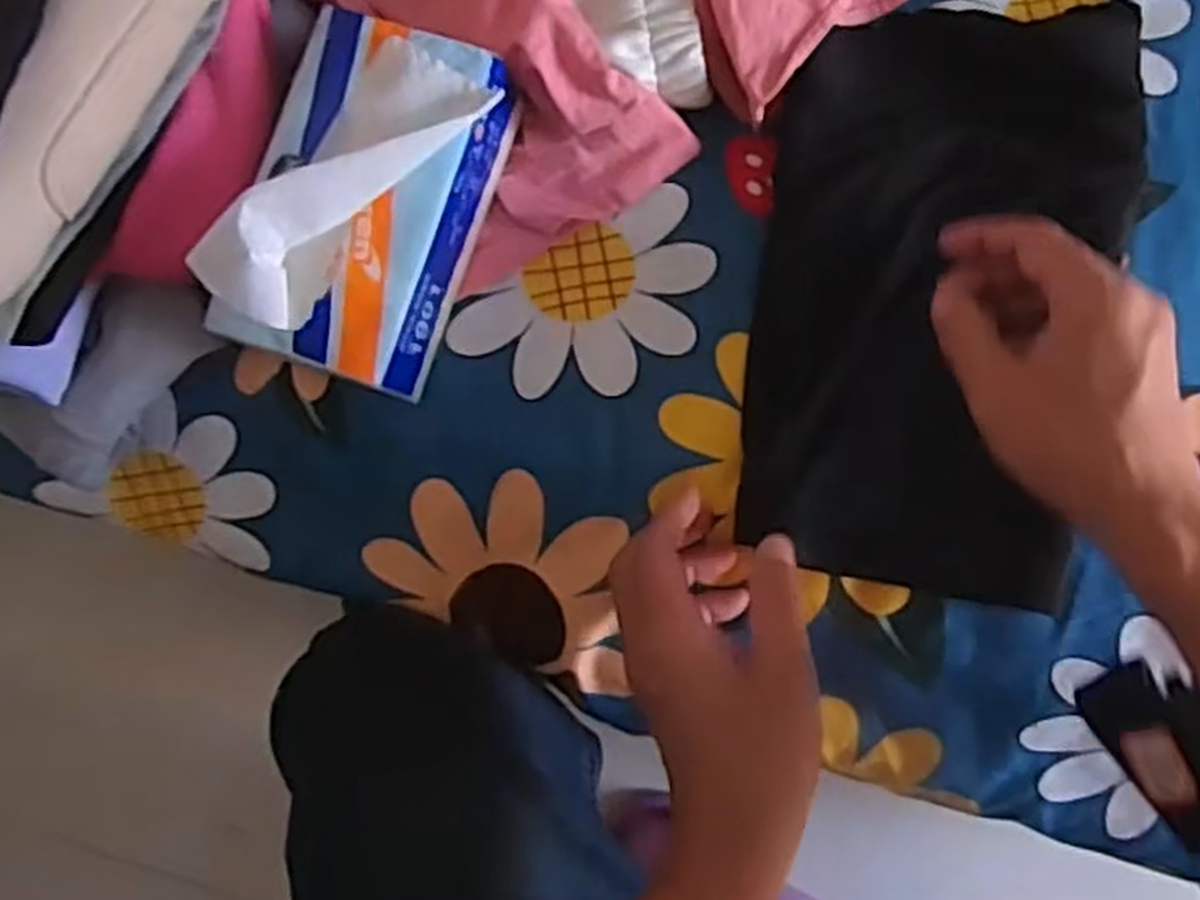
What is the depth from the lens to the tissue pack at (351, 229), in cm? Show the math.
Opposite edges: (416, 30), (294, 363)
Physical span across the line of sight: about 15.8 cm
Span in the image = sqrt((416 - 294)^2 + (363 - 30)^2) = 355 px
Focal length: about 1010 px
Depth = focal length * physical span / span in the image = 1010 * 15.8 / 355 = 45.0 cm
